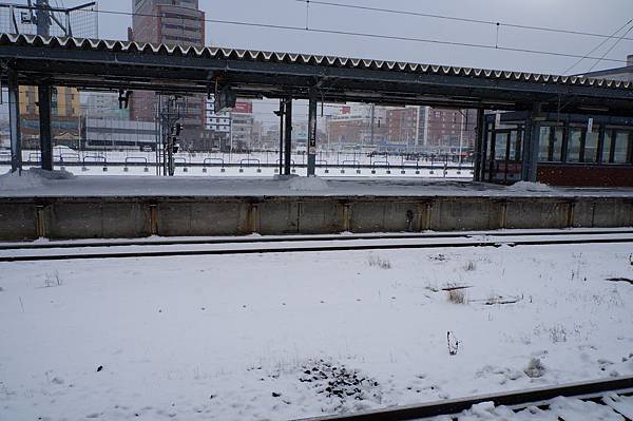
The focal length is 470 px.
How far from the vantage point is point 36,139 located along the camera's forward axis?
66625 millimetres

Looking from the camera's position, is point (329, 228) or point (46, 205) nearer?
point (46, 205)

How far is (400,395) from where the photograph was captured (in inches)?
177

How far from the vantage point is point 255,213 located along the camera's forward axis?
12438 mm

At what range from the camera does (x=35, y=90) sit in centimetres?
7988

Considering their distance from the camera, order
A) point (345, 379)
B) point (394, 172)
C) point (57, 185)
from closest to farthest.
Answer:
point (345, 379) → point (57, 185) → point (394, 172)

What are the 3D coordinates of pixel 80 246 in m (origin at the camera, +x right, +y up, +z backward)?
(-5.23, -0.80, -10.48)

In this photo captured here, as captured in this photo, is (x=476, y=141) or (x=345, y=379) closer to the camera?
(x=345, y=379)

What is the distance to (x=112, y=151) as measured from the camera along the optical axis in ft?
208

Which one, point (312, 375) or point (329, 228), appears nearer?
point (312, 375)

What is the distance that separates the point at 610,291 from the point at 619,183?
16401mm

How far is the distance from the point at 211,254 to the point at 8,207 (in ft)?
16.5

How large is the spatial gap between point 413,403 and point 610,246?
10836mm

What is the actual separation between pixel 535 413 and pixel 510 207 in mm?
11177

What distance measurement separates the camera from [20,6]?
1591 cm

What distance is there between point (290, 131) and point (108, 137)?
68.1m

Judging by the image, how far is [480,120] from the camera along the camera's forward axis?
23391mm

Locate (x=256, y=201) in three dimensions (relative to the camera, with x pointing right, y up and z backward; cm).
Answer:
(-155, 25, -1232)

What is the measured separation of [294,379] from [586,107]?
20257mm

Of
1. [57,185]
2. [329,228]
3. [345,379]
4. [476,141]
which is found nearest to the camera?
[345,379]

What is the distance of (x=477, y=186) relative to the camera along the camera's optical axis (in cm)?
2164

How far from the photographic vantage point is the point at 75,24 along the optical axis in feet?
61.5

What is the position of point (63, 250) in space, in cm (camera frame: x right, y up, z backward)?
(-546, -87, -1021)
